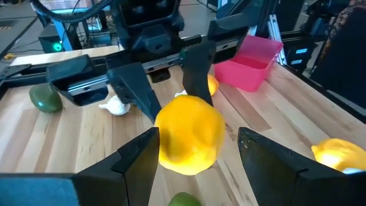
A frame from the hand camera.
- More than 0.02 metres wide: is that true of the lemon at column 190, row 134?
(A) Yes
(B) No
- (A)
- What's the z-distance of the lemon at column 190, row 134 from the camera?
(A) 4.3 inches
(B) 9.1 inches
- (A)
